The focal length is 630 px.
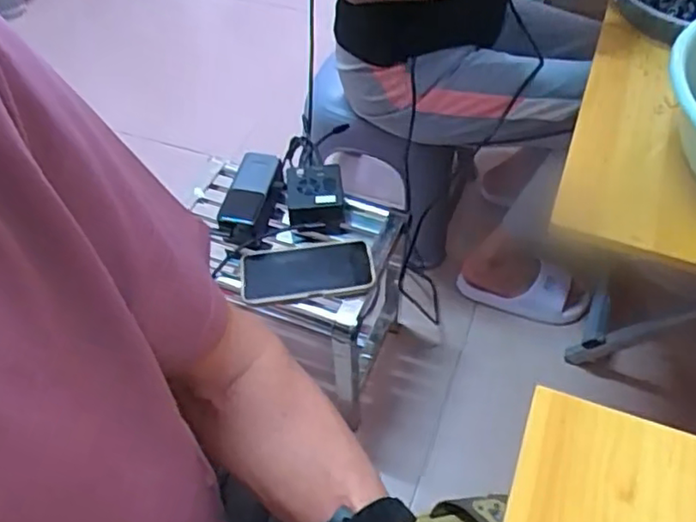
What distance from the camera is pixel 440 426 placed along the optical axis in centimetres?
97.3

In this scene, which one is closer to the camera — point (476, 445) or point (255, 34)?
point (476, 445)

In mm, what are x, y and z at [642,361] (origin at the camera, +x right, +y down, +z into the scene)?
(468, 159, 1007)

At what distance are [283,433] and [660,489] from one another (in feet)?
0.890

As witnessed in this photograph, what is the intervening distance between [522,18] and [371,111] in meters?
0.250

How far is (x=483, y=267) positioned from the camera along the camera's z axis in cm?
106.1

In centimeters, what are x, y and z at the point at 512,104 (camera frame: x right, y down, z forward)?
(21.6, -20.5, 82.9)

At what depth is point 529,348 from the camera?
103.2cm

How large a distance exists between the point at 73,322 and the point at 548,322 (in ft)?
3.002

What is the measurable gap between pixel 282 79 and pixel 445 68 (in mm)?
771

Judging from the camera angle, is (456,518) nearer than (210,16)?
Yes

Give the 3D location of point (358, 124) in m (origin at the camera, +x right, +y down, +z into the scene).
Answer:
(0.015, -0.201, 0.936)

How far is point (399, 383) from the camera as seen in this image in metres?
1.013

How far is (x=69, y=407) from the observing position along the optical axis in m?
0.275

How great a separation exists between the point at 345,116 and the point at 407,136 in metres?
0.097

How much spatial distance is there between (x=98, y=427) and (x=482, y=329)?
84.2 cm

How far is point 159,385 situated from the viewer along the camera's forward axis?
0.332 m

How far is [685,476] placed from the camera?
0.450 m

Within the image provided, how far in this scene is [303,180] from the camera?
79.5 cm

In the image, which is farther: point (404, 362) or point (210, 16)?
point (210, 16)

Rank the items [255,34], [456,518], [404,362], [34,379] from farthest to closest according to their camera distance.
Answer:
[255,34], [404,362], [456,518], [34,379]

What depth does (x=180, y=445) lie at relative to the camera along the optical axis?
0.368 meters

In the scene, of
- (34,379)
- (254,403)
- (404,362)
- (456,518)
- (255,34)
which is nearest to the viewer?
(34,379)
